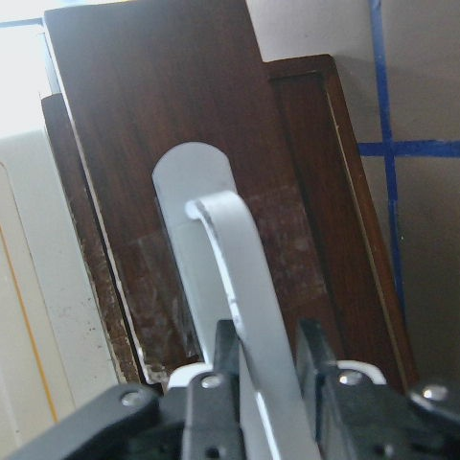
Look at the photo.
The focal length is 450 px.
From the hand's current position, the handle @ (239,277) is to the left.
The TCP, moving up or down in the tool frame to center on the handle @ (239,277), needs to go 3 centimetres up.
